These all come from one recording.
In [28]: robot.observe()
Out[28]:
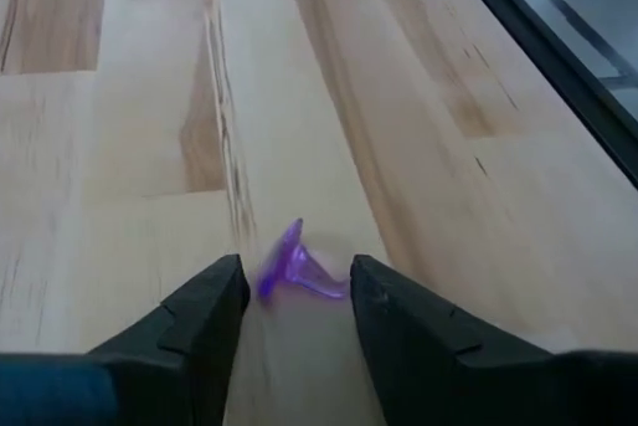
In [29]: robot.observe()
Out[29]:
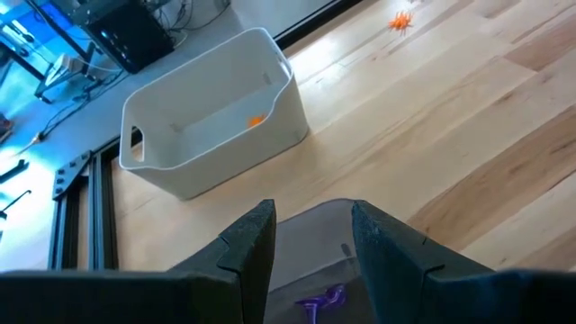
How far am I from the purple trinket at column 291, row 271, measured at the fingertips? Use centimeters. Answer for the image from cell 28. Straight-line range from the fingertips to the purple trinket at column 291, row 271: 0.5 centimetres.
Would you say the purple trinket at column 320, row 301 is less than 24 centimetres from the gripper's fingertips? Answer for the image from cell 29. yes
